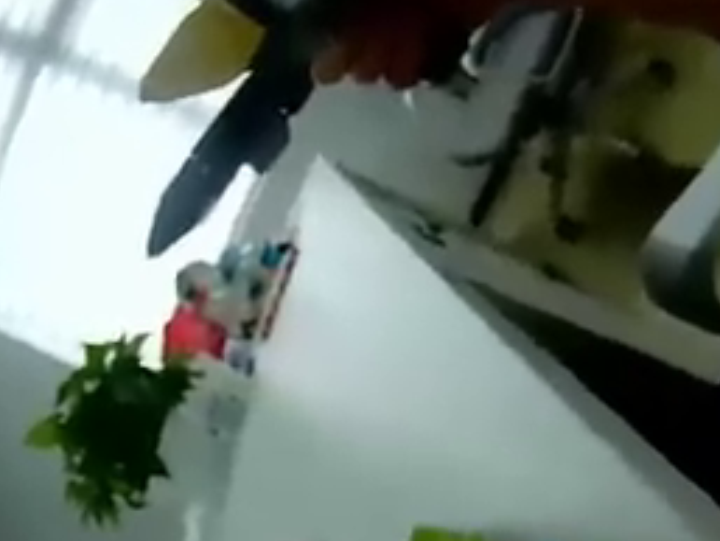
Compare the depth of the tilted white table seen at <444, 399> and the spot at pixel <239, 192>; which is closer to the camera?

tilted white table seen at <444, 399>

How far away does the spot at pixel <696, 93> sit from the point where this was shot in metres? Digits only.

1.34

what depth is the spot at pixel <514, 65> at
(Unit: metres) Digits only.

1.47

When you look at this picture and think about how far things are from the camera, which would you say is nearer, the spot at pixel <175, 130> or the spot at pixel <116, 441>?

spot at pixel <116, 441>

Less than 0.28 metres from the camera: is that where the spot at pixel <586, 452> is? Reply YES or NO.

YES.

